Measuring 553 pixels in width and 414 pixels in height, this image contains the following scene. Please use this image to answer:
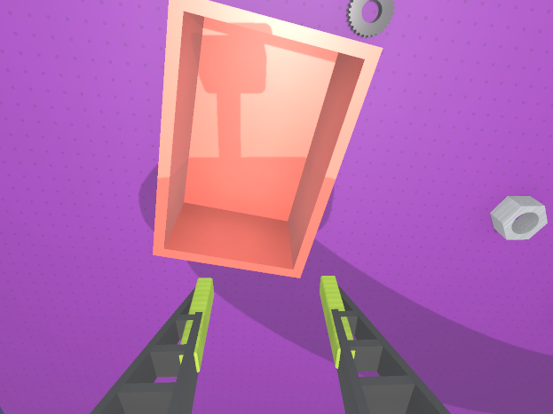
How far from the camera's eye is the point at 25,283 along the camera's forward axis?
35.6cm

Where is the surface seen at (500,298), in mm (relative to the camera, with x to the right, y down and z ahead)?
(269, 110, 393)

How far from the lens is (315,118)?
0.274 metres

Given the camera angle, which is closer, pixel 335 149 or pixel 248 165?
pixel 335 149

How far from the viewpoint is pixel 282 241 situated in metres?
0.292

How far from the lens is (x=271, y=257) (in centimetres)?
26.9

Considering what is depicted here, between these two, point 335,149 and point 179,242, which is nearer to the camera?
point 335,149

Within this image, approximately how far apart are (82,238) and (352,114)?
288 millimetres

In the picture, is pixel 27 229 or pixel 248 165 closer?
pixel 248 165

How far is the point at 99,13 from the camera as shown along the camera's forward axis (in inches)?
9.22

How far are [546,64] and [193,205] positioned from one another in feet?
1.042

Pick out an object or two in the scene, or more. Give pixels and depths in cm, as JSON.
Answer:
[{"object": "bin", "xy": [251, 134], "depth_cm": 27.9}, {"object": "nut", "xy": [524, 222], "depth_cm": 32.8}, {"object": "gear", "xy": [376, 24], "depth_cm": 23.6}]

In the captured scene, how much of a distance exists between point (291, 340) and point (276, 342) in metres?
0.020

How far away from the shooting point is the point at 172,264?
13.79 inches

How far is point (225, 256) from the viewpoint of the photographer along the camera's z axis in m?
0.256

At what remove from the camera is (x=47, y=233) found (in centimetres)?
32.5

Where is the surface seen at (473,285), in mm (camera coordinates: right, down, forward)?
(229, 91, 381)

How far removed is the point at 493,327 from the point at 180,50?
47.5 cm
